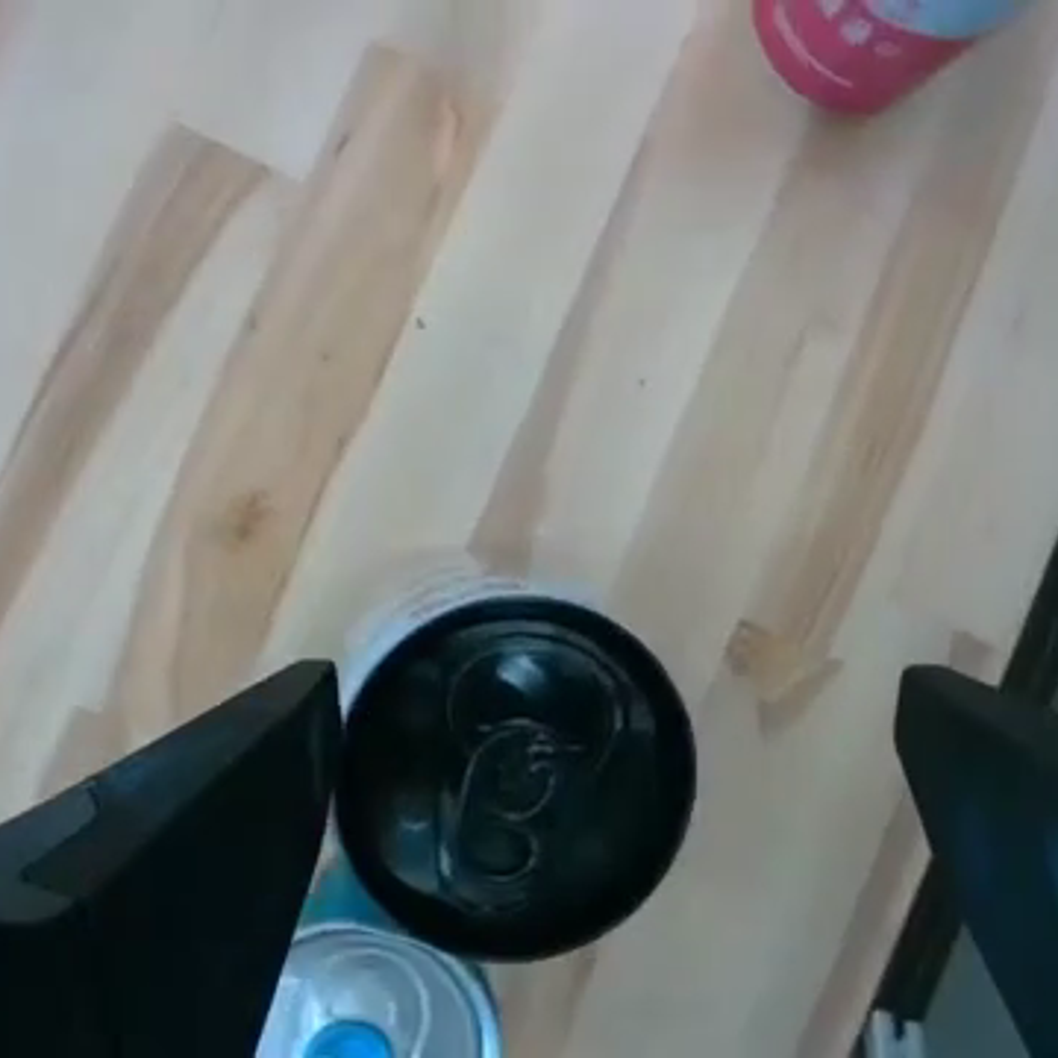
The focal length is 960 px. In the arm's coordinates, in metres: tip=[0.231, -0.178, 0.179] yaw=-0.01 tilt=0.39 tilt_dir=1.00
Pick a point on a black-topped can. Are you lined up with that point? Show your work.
Black-topped can: pixel (515, 780)
Going straight down, the gripper lands at: (563, 668)
Error right in the image ~ -0.007 m
Error up in the image ~ -0.016 m
Image right, in the arm's axes = (cos(yaw), sin(yaw)) = (cos(-0.01), sin(-0.01)) = (1.000, -0.010)
Image up, in the arm's axes = (-sin(yaw), cos(yaw)) = (0.010, 1.000)
Move = error right * image right + error up * image up = -0.007 * (1.000, -0.010) + (-0.016) * (0.010, 1.000) = (-0.007, -0.016) m
New position = tip + move = (0.231, -0.178) + (-0.007, -0.016) = (0.224, -0.194) m
Length of the move = sqrt((-0.007)**2 + (-0.016)**2) = 0.017 m
Lined up (within 0.02 m)? 0.017 < 0.02, so yes
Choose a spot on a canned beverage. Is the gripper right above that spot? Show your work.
Canned beverage: pixel (380, 1000)
Going straight down, the gripper lands at: (563, 668)
Error right in the image ~ -0.025 m
Error up in the image ~ -0.059 m
Image right, in the arm's axes = (cos(yaw), sin(yaw)) = (cos(-0.01), sin(-0.01)) = (1.000, -0.010)
Image up, in the arm's axes = (-sin(yaw), cos(yaw)) = (0.010, 1.000)
Move = error right * image right + error up * image up = -0.025 * (1.000, -0.010) + (-0.059) * (0.010, 1.000) = (-0.026, -0.059) m
New position = tip + move = (0.231, -0.178) + (-0.026, -0.059) = (0.205, -0.237) m
Length of the move = sqrt((-0.026)**2 + (-0.059)**2) = 0.064 m
Lined up (within 0.02 m)? 0.064 >= 0.02, so no
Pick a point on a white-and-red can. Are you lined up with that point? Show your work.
White-and-red can: pixel (856, 48)
Going straight down, the gripper lands at: (563, 668)
Error right in the image ~ 0.116 m
Error up in the image ~ 0.157 m
Image right, in the arm's axes = (cos(yaw), sin(yaw)) = (cos(-0.01), sin(-0.01)) = (1.000, -0.010)
Image up, in the arm's axes = (-sin(yaw), cos(yaw)) = (0.010, 1.000)
Move = error right * image right + error up * image up = 0.116 * (1.000, -0.010) + 0.157 * (0.010, 1.000) = (0.118, 0.156) m
New position = tip + move = (0.231, -0.178) + (0.118, 0.156) = (0.349, -0.022) m
Length of the move = sqrt(0.118**2 + 0.156**2) = 0.196 m
Lined up (within 0.02 m)? 0.196 >= 0.02, so no
